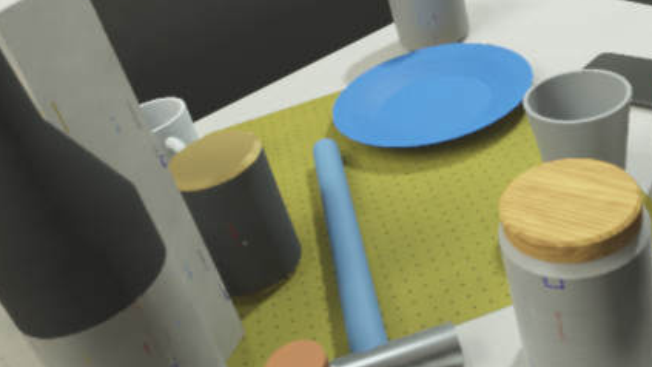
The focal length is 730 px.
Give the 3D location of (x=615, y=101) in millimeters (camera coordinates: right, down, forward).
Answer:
(218, -62, 527)

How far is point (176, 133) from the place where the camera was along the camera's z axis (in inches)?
26.57

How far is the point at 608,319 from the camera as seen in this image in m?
0.37

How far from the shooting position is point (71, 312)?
1.135 feet

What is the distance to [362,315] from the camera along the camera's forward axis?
487 millimetres

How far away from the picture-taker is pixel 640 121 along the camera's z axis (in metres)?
0.61

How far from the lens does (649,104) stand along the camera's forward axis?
618 mm

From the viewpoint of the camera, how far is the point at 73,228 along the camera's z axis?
334mm

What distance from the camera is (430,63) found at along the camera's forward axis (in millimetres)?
795

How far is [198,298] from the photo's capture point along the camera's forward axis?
499 millimetres
